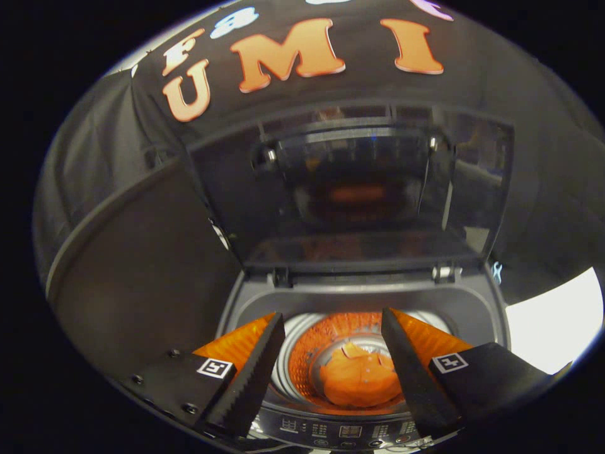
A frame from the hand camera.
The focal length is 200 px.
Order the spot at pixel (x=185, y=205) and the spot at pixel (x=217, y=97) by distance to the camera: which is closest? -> the spot at pixel (x=185, y=205)
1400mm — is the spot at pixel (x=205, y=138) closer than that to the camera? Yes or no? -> yes
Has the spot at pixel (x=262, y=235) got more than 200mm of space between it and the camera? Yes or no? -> yes
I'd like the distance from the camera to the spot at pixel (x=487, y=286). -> 207mm
